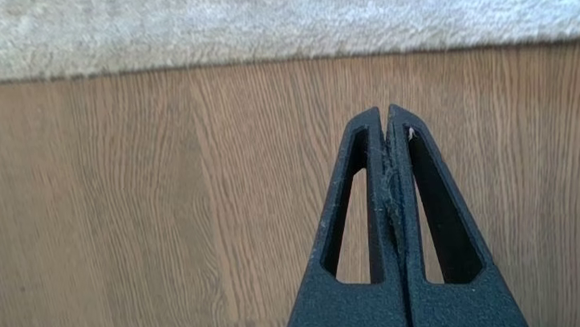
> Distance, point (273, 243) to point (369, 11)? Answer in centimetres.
25.6 cm
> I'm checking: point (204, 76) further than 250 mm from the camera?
Yes
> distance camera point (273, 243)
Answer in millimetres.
552 mm
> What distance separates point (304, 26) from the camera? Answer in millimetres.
465 mm
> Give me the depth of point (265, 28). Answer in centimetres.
47.0 cm
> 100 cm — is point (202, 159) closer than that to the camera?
Yes
